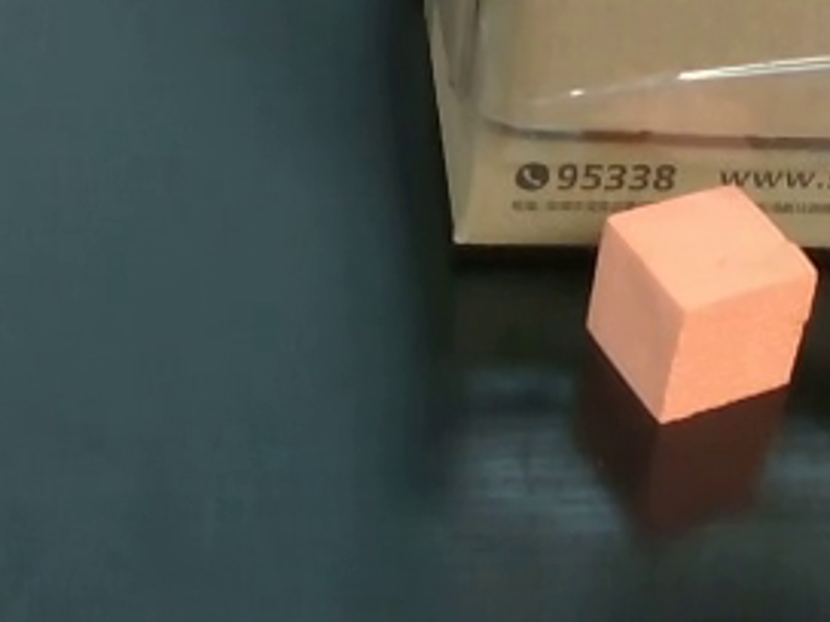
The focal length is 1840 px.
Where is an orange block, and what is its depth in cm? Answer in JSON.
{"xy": [703, 297], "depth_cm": 40.1}
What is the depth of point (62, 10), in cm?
52.8
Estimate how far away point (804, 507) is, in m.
0.403
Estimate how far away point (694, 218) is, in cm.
42.2
